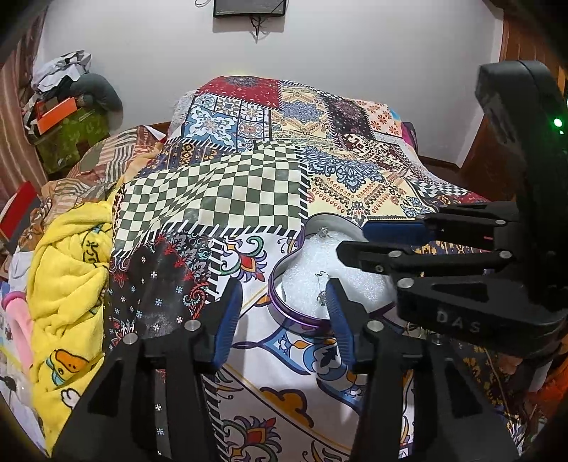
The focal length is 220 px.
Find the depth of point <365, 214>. Around 0.227m.
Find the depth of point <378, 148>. Around 0.554m.
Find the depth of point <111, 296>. Around 0.175m.
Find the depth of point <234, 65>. Around 1.033m.
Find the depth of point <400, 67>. Around 1.054m.
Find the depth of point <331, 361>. Around 0.133m.
